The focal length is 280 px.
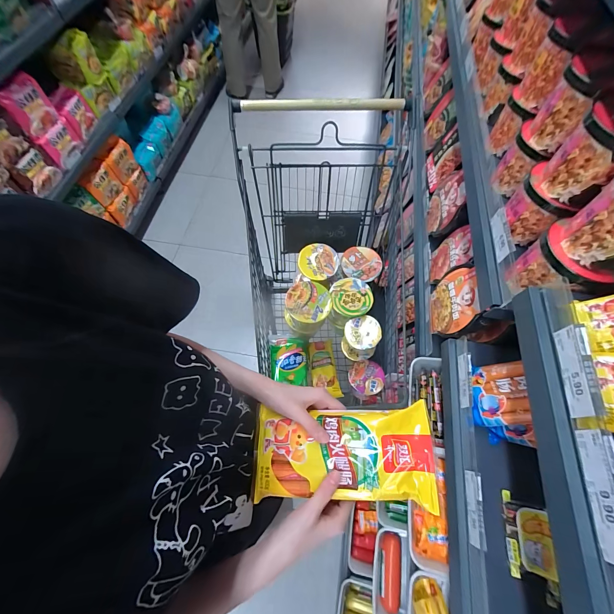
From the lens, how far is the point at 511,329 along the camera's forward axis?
1.993ft

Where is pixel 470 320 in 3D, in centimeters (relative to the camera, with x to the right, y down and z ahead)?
(34.9, 3.0, 59.3)

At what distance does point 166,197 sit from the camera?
1806mm

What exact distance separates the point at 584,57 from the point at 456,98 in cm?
62.6

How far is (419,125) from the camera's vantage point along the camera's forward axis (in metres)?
1.141

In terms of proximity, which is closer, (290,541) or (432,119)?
(290,541)

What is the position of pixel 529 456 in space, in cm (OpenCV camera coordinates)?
(37.5, 25.1, 46.9)

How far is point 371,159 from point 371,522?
3.956 feet

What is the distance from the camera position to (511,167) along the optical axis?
0.518 metres

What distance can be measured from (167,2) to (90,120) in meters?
0.936

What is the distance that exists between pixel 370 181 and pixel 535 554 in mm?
864

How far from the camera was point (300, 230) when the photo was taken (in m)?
0.946

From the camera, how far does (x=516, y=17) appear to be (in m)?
0.583

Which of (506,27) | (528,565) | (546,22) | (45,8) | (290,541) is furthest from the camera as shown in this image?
(45,8)

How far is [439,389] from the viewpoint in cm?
70.0

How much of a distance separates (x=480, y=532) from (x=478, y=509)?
0.092ft

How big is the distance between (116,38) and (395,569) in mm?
2391

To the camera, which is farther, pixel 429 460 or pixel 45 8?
pixel 45 8

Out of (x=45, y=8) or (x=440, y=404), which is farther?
(x=45, y=8)

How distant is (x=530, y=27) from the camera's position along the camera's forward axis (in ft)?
1.718

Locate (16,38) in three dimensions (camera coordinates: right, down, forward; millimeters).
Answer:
(-969, -894, 928)

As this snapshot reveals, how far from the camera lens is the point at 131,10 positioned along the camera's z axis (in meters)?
1.318

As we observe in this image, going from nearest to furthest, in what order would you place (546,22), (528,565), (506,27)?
(528,565) → (546,22) → (506,27)
